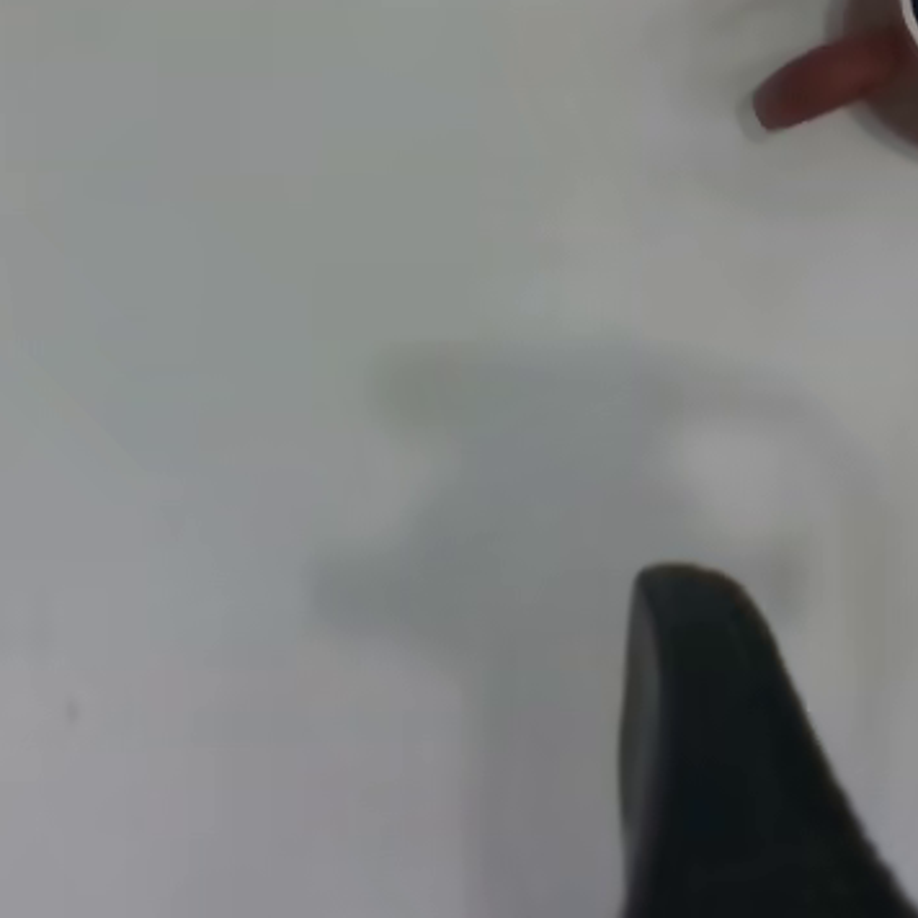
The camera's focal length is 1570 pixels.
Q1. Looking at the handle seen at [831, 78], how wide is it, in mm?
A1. Around 20 mm across.

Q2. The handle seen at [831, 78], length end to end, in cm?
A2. I'd guess 5.2 cm.

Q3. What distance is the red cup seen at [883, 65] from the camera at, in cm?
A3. 48.2 cm from the camera.

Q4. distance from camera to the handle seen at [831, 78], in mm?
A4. Depth: 485 mm.

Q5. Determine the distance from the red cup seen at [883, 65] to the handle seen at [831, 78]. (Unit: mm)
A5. About 15 mm.

